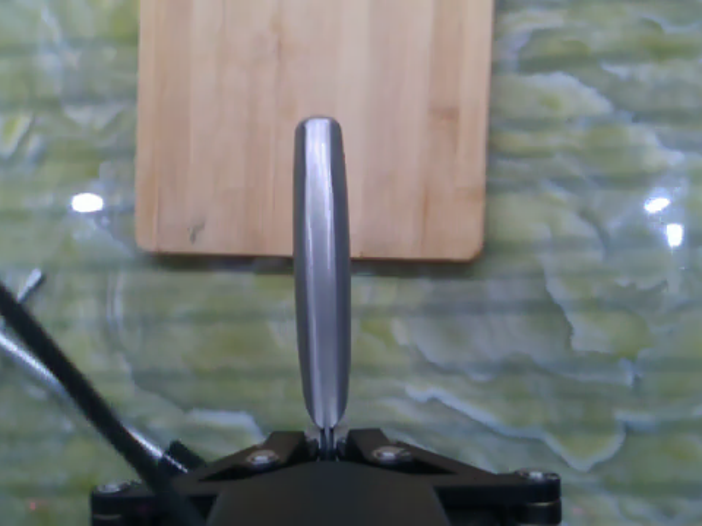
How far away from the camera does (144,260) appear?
47.0 cm

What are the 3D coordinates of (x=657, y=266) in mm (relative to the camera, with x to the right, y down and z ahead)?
(197, 2, 430)

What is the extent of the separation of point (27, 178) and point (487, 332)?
0.347 meters

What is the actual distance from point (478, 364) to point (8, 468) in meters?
0.347

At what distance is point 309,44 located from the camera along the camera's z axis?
1.452 feet

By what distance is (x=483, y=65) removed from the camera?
42.9 centimetres

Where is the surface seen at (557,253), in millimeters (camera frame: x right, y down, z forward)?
(136, -6, 437)

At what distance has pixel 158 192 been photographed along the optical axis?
45.4 centimetres

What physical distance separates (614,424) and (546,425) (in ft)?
0.140

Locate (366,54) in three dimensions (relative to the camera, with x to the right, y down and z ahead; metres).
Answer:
(0.010, -0.138, 0.438)

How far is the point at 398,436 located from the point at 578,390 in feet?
0.398

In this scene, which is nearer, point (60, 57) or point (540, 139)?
point (540, 139)

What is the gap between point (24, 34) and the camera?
0.481 m

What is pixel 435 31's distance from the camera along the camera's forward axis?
0.433 meters

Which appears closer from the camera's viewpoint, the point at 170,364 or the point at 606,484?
the point at 606,484

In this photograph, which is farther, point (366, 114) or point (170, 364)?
point (170, 364)

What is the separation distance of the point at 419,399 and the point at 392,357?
0.109 ft

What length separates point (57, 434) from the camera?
1.561 feet

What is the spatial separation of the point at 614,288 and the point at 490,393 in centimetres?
10.6

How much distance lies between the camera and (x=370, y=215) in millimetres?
436

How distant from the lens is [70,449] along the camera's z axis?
47.5 centimetres
